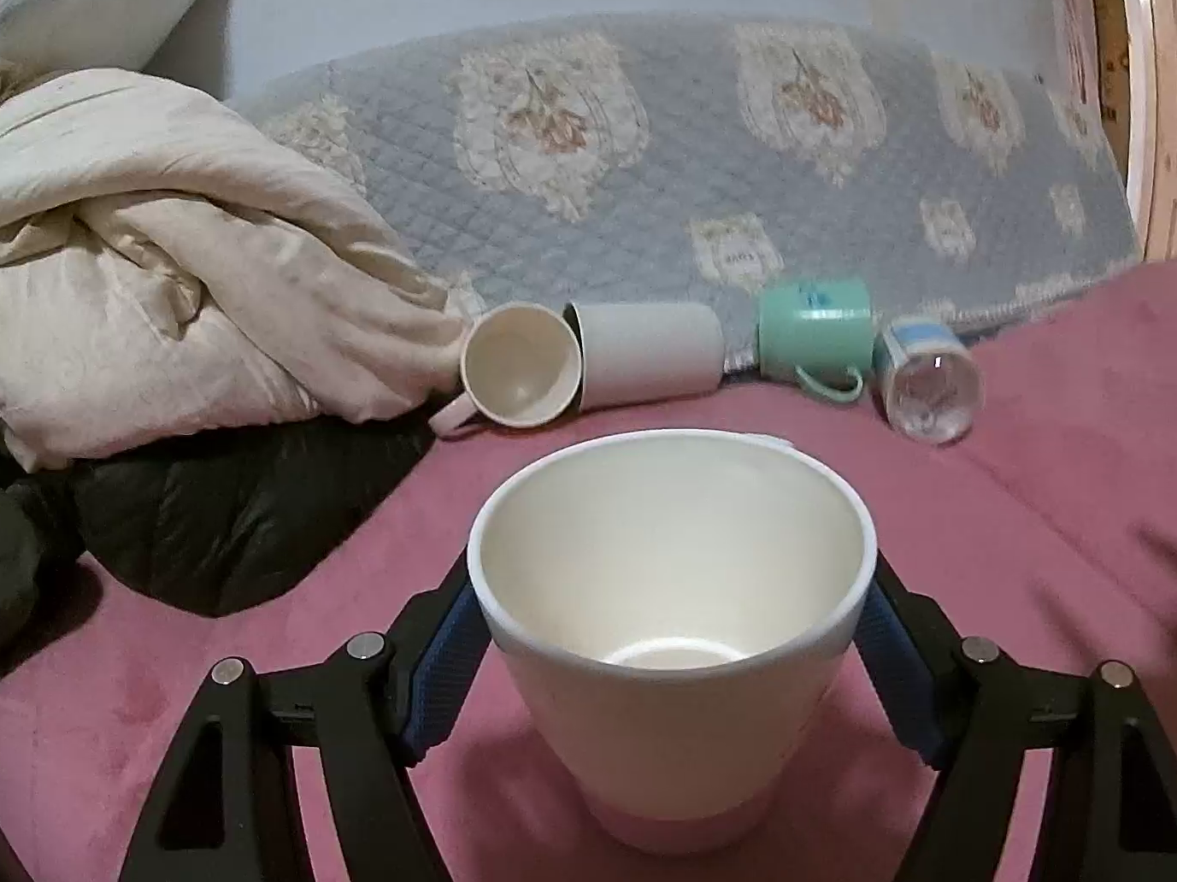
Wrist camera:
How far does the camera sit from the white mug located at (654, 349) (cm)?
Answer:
36.6
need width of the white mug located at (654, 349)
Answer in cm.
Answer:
7.0
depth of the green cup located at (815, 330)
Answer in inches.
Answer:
15.3
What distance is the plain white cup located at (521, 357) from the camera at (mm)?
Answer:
349
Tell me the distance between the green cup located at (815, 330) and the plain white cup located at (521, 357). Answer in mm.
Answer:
217
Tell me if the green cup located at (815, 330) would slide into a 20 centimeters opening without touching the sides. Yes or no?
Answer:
yes
